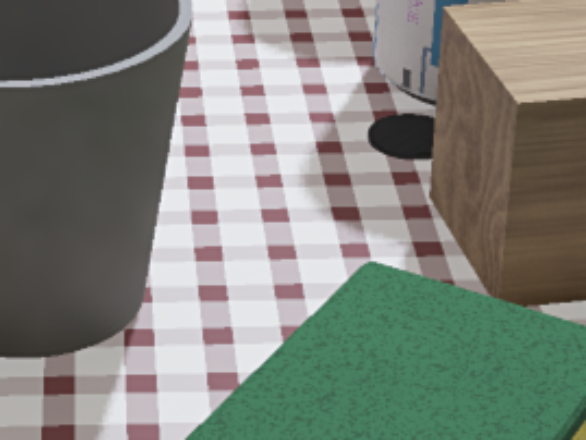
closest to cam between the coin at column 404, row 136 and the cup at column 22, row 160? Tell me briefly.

The closer one is the cup.

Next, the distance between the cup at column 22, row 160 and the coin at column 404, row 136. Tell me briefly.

16.0cm

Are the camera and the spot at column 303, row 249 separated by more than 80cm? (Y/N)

N

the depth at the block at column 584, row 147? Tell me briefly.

Somewhere near 42.3cm.

